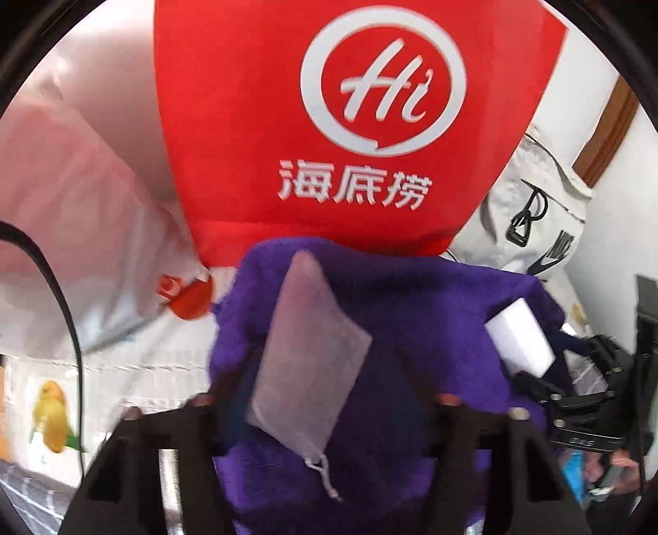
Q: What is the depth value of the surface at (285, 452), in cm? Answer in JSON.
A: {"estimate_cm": 11.9}
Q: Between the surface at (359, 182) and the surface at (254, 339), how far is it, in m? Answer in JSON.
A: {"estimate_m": 0.110}
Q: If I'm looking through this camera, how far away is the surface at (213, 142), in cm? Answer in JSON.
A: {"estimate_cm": 10.6}
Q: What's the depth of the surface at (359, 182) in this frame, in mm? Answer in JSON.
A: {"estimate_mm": 140}
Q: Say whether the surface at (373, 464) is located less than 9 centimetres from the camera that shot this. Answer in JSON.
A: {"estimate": false}
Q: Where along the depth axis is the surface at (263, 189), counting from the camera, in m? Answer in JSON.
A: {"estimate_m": 0.138}
